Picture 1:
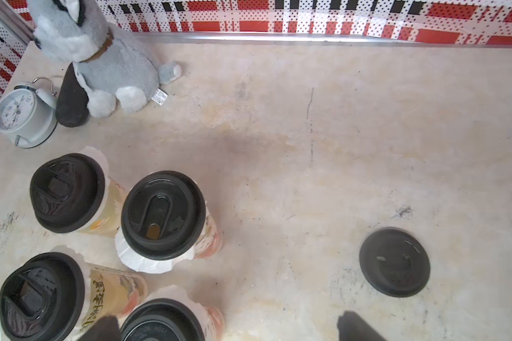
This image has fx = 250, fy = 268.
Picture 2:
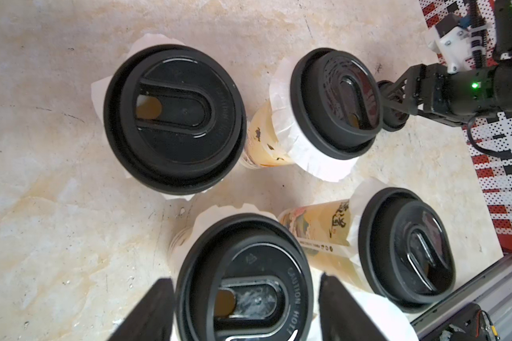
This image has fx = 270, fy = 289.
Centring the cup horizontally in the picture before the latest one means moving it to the right.
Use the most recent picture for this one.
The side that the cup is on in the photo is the right.
